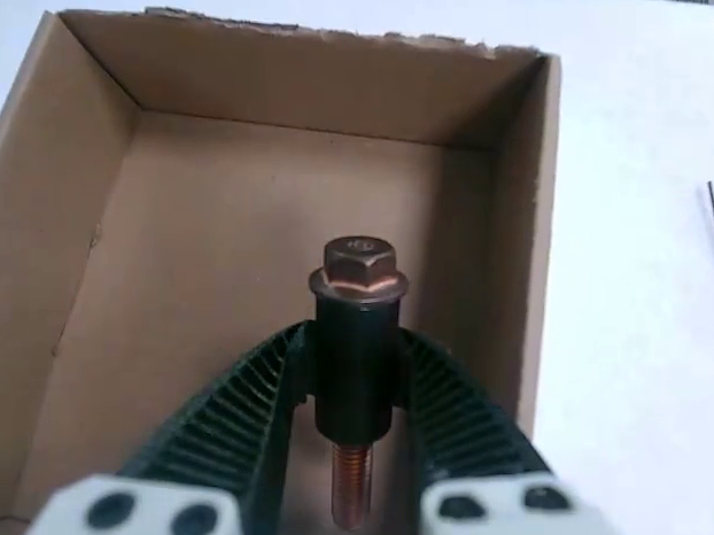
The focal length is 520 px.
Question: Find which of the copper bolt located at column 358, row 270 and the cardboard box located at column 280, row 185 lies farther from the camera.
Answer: the cardboard box

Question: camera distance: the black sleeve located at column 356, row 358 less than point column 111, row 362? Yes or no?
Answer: yes

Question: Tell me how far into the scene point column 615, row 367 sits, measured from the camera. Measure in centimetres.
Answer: around 16.3 cm

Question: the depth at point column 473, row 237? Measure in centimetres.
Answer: around 17.8 cm

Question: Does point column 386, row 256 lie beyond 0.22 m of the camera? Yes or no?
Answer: no

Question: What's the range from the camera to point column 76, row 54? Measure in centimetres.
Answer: around 16.9 cm

